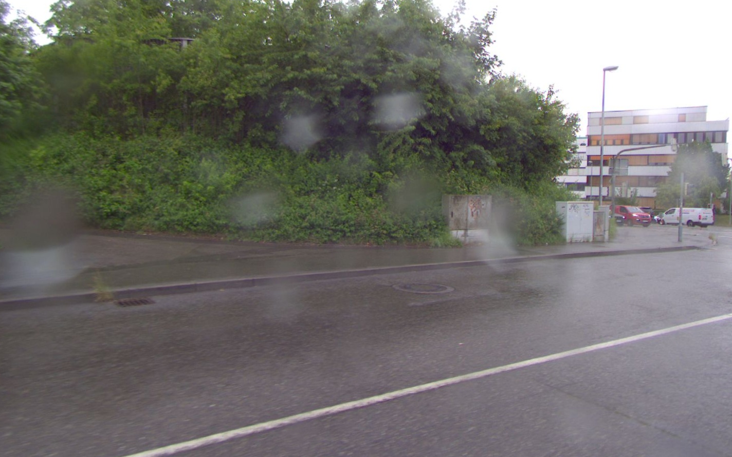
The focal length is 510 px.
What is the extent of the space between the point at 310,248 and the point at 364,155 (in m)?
3.76

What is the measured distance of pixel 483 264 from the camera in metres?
12.0

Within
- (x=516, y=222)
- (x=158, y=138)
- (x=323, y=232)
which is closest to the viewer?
(x=323, y=232)

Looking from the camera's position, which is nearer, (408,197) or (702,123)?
(408,197)

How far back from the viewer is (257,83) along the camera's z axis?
1581 centimetres

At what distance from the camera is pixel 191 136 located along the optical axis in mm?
15930

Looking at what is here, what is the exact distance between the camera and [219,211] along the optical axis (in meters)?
13.9

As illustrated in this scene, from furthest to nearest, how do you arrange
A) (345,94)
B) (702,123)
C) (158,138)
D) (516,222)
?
(702,123) → (516,222) → (345,94) → (158,138)

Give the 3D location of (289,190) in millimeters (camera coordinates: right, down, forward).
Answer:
(-2267, -1073, 14968)

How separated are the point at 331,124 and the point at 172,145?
528 cm

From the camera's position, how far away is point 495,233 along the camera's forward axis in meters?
17.3

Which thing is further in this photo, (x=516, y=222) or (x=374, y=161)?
(x=516, y=222)

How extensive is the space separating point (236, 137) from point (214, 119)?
1517 mm

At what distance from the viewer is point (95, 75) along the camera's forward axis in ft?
52.4

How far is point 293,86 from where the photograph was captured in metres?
15.0

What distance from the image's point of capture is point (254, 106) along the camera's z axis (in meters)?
18.2

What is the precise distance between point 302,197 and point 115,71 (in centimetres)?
760

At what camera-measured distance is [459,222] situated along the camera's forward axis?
55.1 ft

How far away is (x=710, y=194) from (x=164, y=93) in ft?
232

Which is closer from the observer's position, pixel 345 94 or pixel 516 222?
pixel 345 94

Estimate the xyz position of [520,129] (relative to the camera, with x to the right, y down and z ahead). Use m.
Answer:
(6.59, -4.06, 21.50)

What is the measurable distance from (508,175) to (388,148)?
8733 mm

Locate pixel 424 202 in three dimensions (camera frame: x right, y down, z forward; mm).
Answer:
(1857, -814, 16007)
